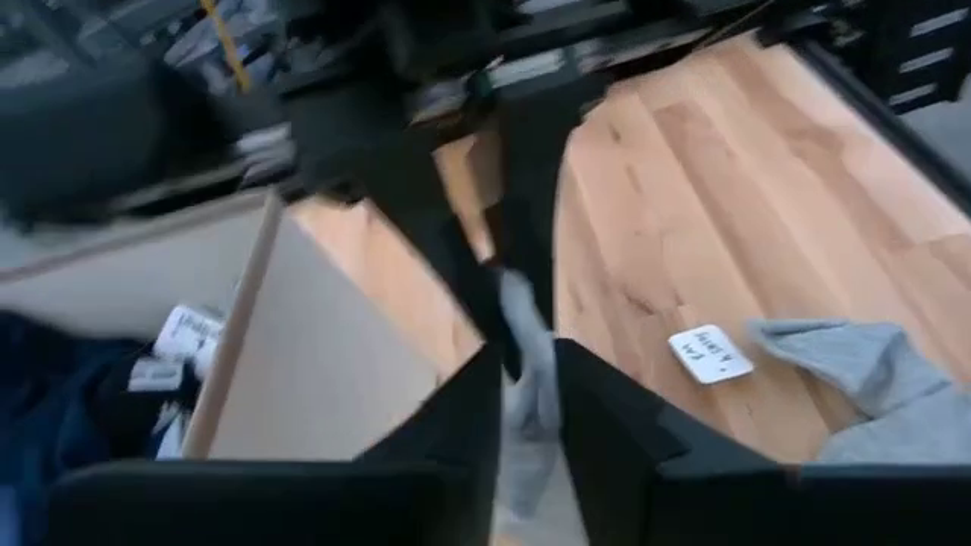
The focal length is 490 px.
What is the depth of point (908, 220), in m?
0.332
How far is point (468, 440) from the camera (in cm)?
6.2
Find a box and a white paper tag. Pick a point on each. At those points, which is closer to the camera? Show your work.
Box: pixel (325, 396), depth ≈ 24.0 cm
White paper tag: pixel (190, 334), depth ≈ 30.3 cm
Depths: 24.0 < 30.3
Closer to the camera: box
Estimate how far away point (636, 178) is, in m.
0.441
